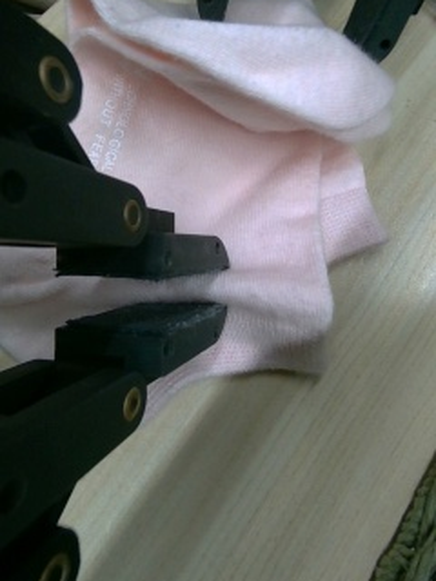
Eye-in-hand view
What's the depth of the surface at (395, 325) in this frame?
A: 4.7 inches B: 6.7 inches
A
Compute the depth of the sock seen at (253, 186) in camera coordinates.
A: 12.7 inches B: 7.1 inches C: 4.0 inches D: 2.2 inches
C
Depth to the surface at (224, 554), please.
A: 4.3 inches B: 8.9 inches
A
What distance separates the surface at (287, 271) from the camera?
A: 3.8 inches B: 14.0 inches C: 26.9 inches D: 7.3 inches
A
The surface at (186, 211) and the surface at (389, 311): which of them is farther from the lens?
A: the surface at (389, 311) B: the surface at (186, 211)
A
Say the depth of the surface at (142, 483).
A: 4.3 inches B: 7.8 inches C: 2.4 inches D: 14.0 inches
A
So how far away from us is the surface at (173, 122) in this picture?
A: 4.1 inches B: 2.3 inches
A
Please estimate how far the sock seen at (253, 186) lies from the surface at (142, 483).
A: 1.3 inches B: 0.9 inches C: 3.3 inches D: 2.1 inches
C
